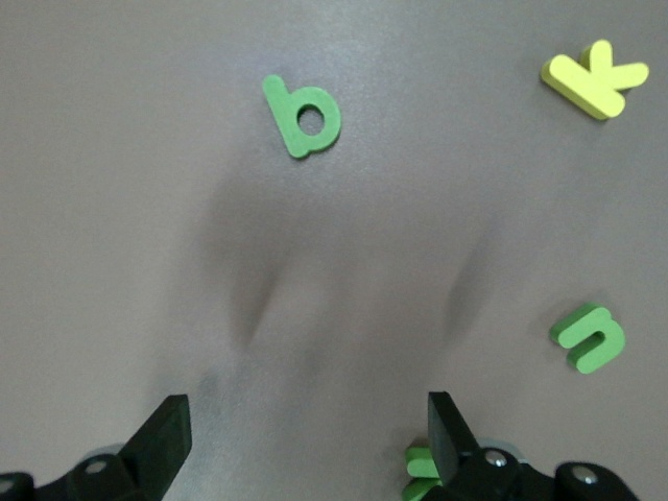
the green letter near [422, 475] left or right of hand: Right.
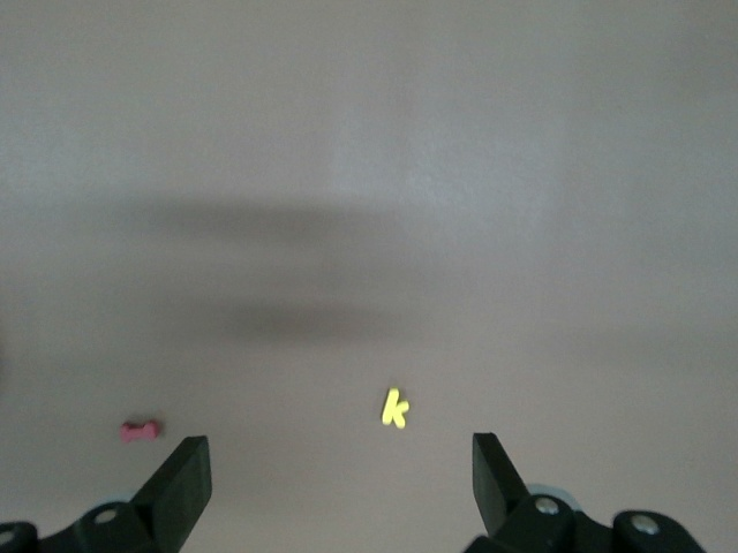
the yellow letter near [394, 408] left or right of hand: Right.
